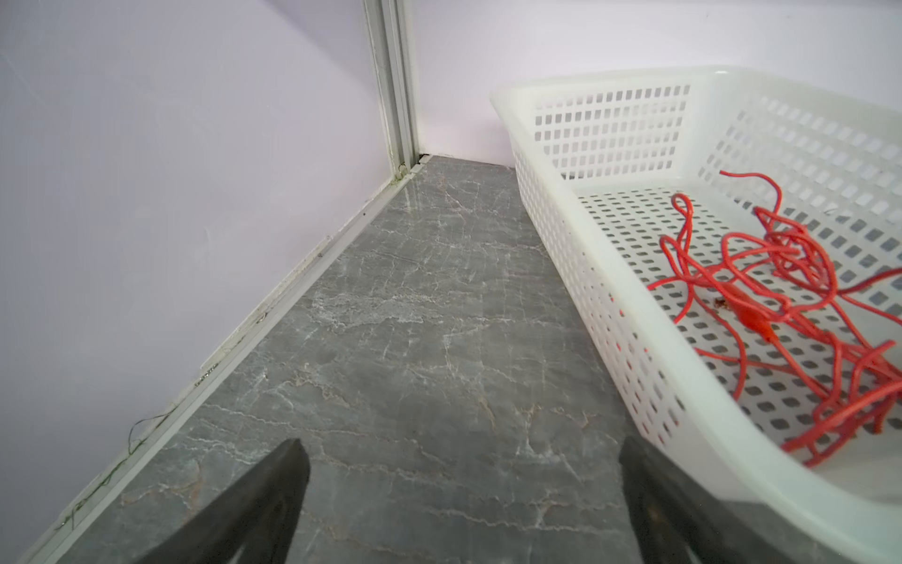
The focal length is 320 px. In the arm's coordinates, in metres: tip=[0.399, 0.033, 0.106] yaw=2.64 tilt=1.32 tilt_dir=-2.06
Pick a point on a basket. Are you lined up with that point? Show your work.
Basket: at (618, 139)
Where the gripper would land, going straight down: (458, 540)
Offset right in the image ≈ 0.177 m
Offset up in the image ≈ 0.309 m
Image right, in the arm's axes = (cos(yaw), sin(yaw)) = (cos(2.64), sin(2.64)) = (-0.877, 0.481)
Image up, in the arm's axes = (-sin(yaw), cos(yaw)) = (-0.481, -0.877)
Move = offset right · image right + offset up · image up = 0.177 · (-0.877, 0.481) + 0.309 · (-0.481, -0.877) = (-0.304, -0.186) m
New position = tip + move = (0.399, 0.033) + (-0.304, -0.186) = (0.095, -0.153) m
Distance to move = √((-0.304)² + (-0.186)²) = 0.356 m
Lined up (within 0.02 m)? 0.356 ≥ 0.02, so no
